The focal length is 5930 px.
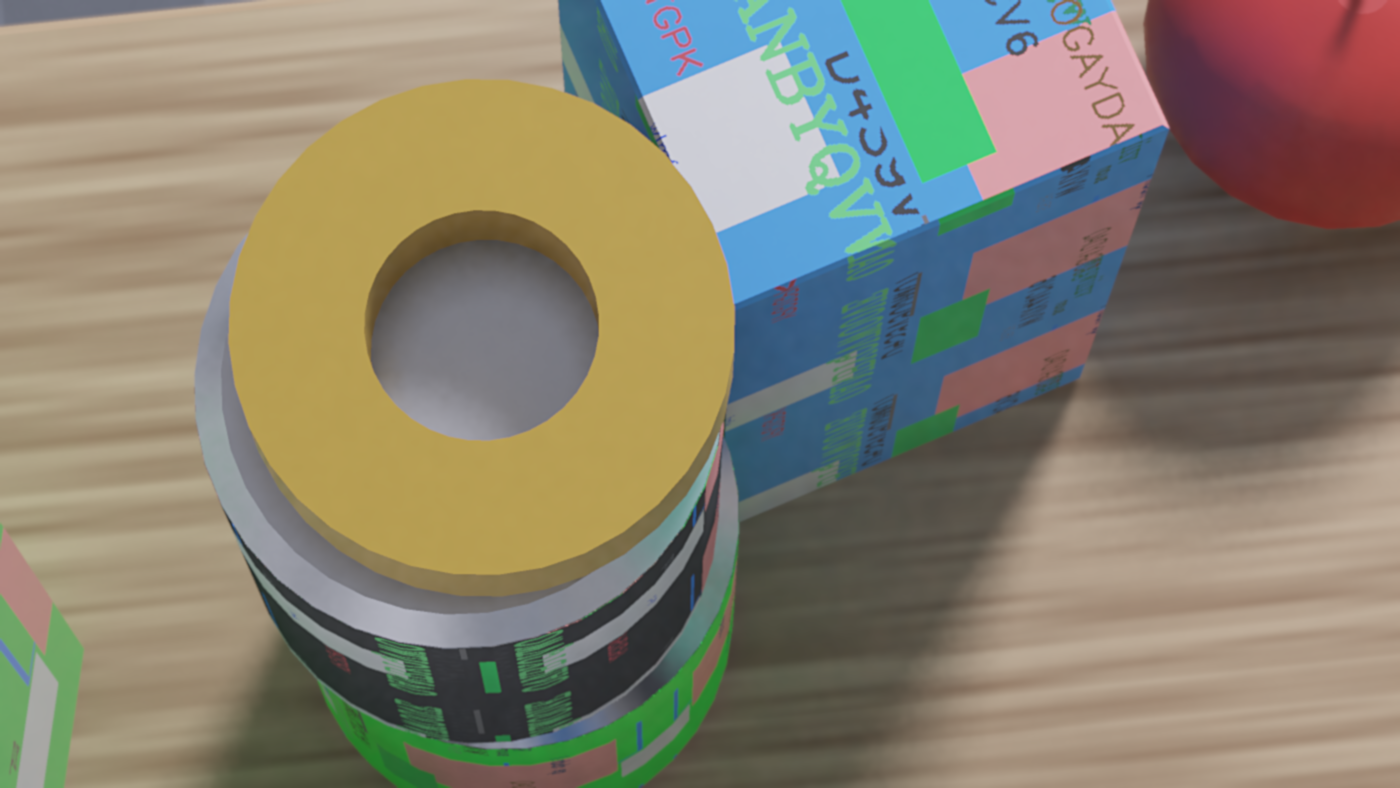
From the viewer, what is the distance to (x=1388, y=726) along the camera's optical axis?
3.400ft

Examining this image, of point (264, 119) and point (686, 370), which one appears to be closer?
point (686, 370)

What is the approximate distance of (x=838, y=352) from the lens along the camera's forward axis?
0.922 meters

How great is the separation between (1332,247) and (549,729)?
0.208 meters

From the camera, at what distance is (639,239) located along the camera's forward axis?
2.649 feet

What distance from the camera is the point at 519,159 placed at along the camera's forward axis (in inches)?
31.86

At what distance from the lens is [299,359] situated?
80.4cm

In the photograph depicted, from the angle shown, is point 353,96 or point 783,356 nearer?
point 783,356

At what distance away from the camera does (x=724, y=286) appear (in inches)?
31.74

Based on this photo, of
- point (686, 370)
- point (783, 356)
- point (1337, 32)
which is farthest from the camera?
point (1337, 32)

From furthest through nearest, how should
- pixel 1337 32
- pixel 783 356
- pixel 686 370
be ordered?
pixel 1337 32
pixel 783 356
pixel 686 370

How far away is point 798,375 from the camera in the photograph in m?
0.927

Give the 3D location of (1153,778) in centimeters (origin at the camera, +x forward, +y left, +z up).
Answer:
(103.4, -7.9, -6.7)

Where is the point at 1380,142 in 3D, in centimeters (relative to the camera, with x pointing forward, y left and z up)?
(100.1, -11.5, 4.2)

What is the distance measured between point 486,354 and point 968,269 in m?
0.106

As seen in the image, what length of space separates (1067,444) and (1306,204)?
6.5 cm

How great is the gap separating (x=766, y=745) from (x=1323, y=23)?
0.160 m

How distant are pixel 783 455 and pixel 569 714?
100 millimetres

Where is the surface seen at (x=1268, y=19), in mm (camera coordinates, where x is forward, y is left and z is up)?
(998, -96, 63)

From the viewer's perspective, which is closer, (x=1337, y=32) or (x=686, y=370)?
(x=686, y=370)

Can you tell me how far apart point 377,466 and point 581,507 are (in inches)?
1.11

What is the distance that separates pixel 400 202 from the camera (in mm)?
808

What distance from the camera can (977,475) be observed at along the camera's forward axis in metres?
1.044
